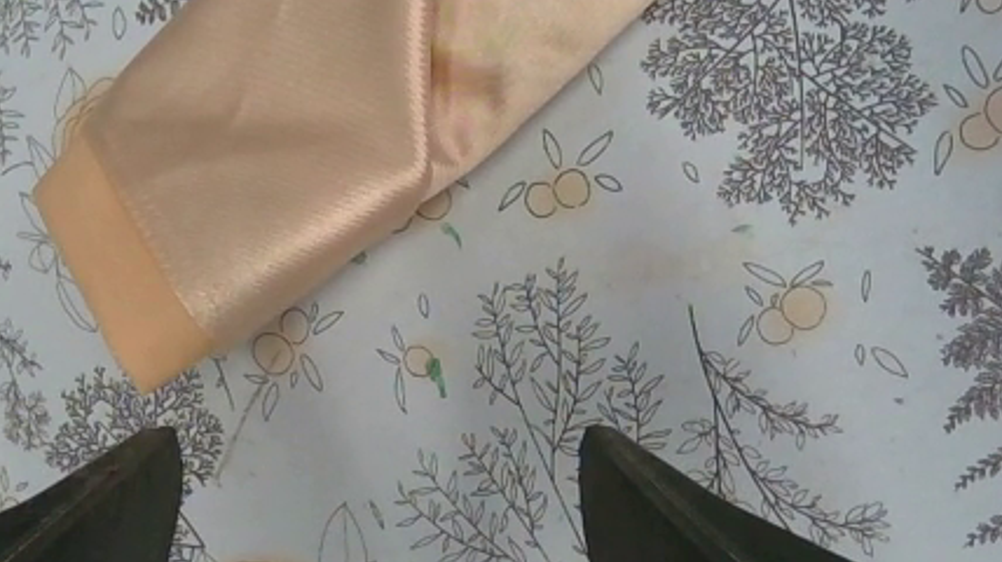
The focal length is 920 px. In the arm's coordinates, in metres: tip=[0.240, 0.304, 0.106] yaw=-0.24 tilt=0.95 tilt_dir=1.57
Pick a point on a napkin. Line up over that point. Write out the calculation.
Napkin: pixel (392, 22)
Spot straight below the gripper: (491, 420)
Gap right in the image: about -0.017 m
Gap up in the image: about 0.096 m
Image right, in the arm's axes = (cos(yaw), sin(yaw)) = (cos(-0.24), sin(-0.24)) = (0.971, -0.238)
Image up, in the arm's axes = (-sin(yaw), cos(yaw)) = (0.238, 0.971)
Move = gap right * image right + gap up * image up = -0.017 * (0.971, -0.238) + 0.096 * (0.238, 0.971) = (0.006, 0.097) m
Target = tip + move = (0.240, 0.304) + (0.006, 0.097) = (0.246, 0.401) m
Length of the move = sqrt(0.006^2 + 0.097^2) = 0.097 m
Lined up before moving (within 0.02 m)? 0.097 >= 0.02, so no
